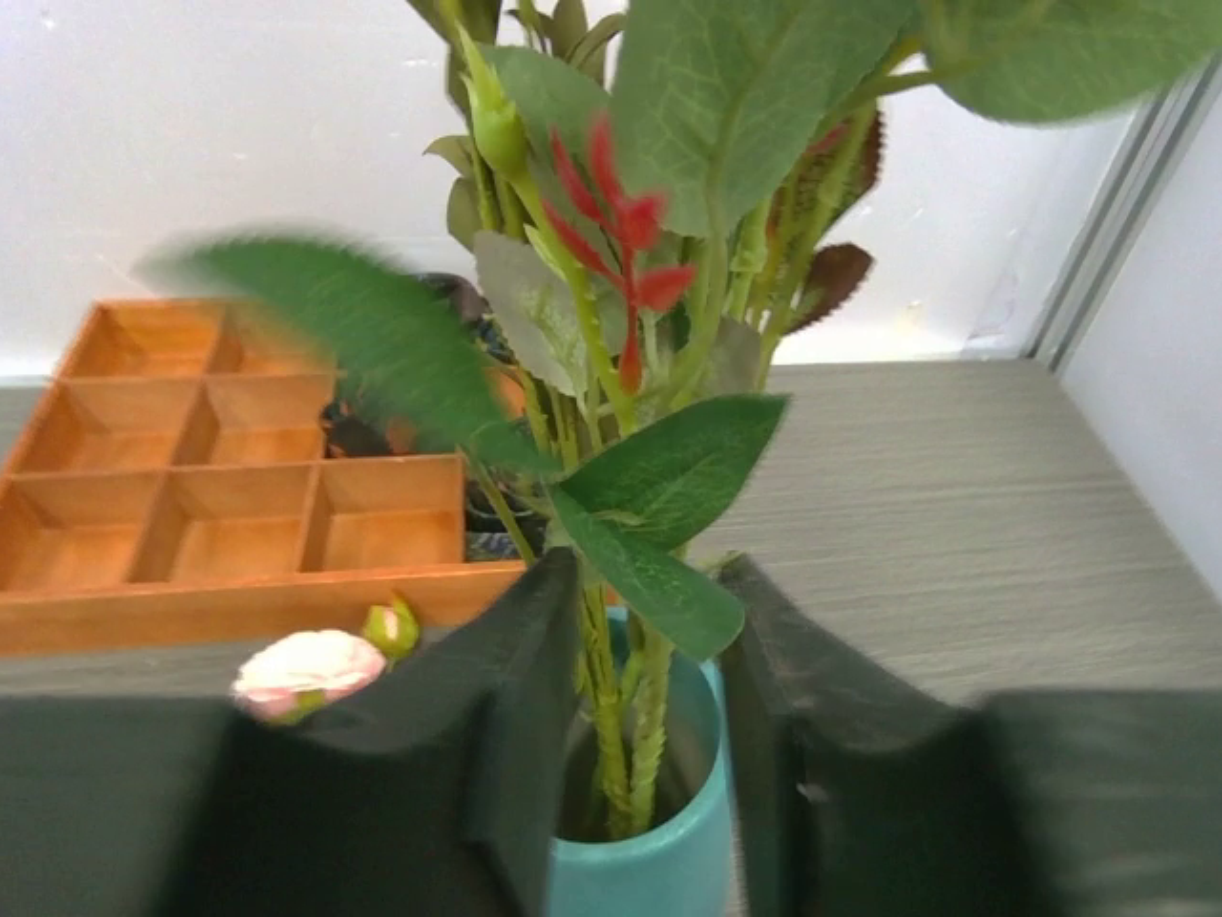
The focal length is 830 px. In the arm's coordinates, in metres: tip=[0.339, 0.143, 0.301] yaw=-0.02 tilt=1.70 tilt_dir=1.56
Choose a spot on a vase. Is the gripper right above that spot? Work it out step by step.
Vase: pixel (653, 874)
Where the gripper would land: (642, 569)
Error right in the picture ≈ 0.006 m
Error up in the picture ≈ -0.021 m
Picture right, in the arm's axes = (cos(yaw), sin(yaw)) = (cos(-0.02), sin(-0.02)) = (1.000, -0.020)
Picture up, in the arm's axes = (-sin(yaw), cos(yaw)) = (0.020, 1.000)
Move = error right * picture right + error up * picture up = 0.006 * (1.000, -0.020) + (-0.021) * (0.020, 1.000) = (0.006, -0.021) m
New position = tip + move = (0.339, 0.143) + (0.006, -0.021) = (0.345, 0.122) m
Distance to move = sqrt(0.006^2 + (-0.021)^2) = 0.022 m
Lined up (within 0.02 m)? 0.022 >= 0.02, so no
